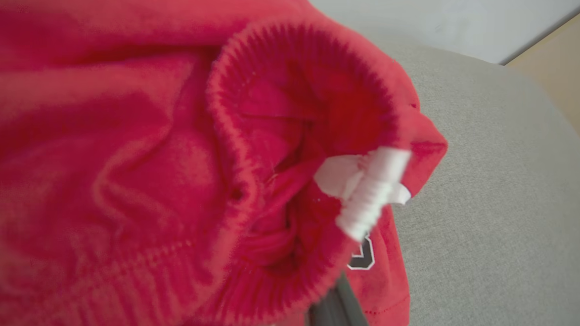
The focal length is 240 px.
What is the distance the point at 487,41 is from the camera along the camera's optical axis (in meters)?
0.63

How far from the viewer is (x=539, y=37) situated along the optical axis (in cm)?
63.5

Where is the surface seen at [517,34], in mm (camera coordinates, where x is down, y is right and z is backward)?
(-326, 578, -621)

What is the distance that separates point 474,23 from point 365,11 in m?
0.28

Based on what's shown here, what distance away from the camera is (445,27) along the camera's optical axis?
0.58 metres

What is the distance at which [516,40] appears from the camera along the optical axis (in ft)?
2.10

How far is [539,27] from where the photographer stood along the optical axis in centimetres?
60.5

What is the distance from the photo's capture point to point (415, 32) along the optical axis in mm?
578

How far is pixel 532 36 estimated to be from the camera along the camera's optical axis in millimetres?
630

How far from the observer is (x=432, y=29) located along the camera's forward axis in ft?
1.90

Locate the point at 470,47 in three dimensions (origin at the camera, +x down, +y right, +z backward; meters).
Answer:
(-0.298, 0.465, -0.640)

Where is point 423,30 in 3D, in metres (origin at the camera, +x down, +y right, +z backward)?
(-0.305, 0.305, -0.576)

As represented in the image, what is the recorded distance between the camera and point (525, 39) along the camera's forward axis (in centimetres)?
63.4
